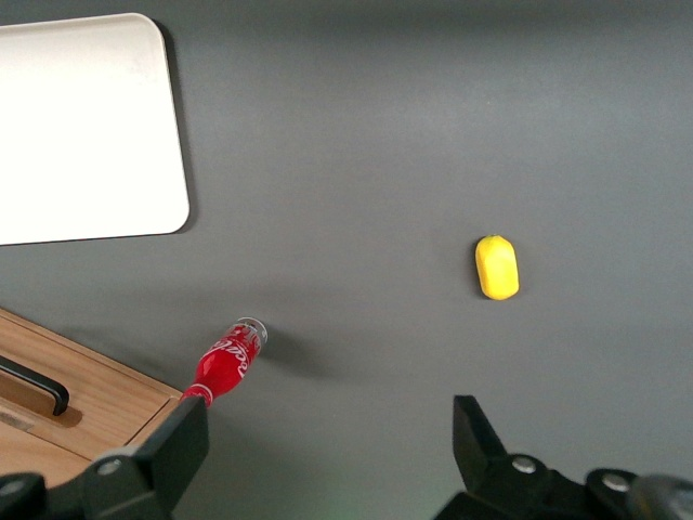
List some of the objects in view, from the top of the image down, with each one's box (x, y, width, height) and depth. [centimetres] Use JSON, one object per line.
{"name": "white tray", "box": [0, 14, 189, 230], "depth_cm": 54.3}
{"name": "yellow block", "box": [475, 235, 44, 65], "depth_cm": 50.1}
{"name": "wooden drawer cabinet", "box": [0, 310, 181, 176], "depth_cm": 52.9}
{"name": "red soda bottle", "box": [181, 317, 86, 90], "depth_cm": 47.1}

